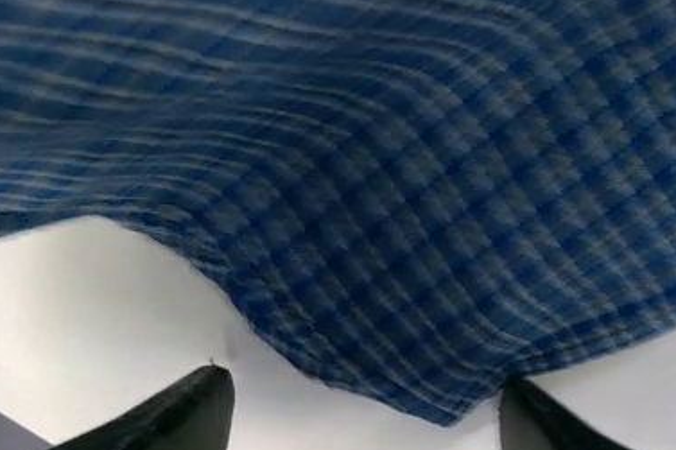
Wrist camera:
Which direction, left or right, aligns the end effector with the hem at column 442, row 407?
Right.

